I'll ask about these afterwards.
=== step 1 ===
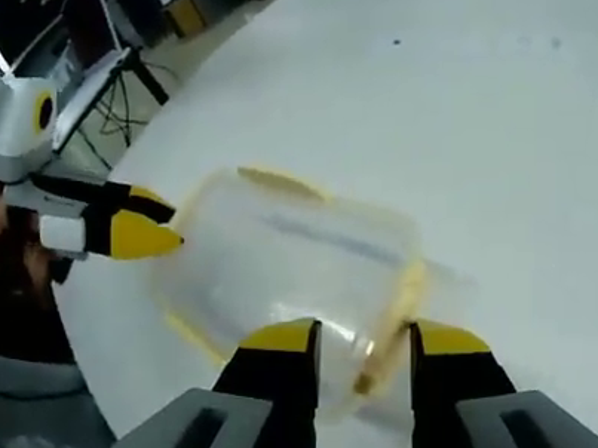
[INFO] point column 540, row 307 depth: 14.4 cm
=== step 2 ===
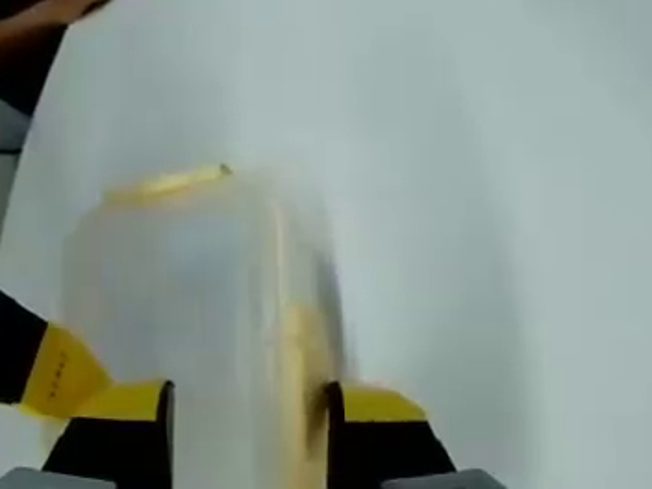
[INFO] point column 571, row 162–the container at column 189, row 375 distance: 23.6 cm
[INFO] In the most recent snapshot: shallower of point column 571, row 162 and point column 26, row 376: point column 26, row 376
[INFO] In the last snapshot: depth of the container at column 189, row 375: 19.5 cm
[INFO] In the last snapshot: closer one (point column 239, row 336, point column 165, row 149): point column 239, row 336
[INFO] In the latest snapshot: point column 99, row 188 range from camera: 25.8 cm
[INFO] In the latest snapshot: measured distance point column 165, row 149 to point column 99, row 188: 6.4 cm
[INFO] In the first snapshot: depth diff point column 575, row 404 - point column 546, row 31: -13.4 cm
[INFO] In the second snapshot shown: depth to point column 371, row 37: 23.9 cm
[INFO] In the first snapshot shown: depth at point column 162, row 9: 379.5 cm
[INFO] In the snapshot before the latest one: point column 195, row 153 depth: 41.7 cm
